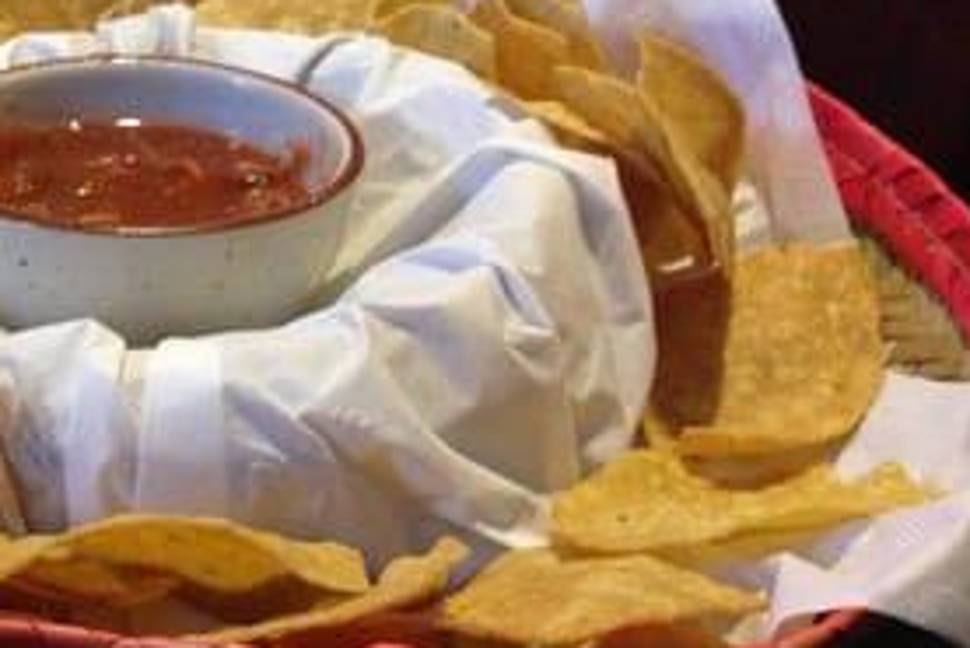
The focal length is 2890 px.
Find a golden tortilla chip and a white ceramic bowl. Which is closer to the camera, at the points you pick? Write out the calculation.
Golden tortilla chip: at (187, 555), depth ~ 60.9 cm
White ceramic bowl: at (134, 257), depth ~ 67.2 cm
Depths: 60.9 < 67.2
Answer: golden tortilla chip
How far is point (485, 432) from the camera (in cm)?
66.4
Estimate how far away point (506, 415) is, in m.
0.666
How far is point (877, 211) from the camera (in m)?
0.769
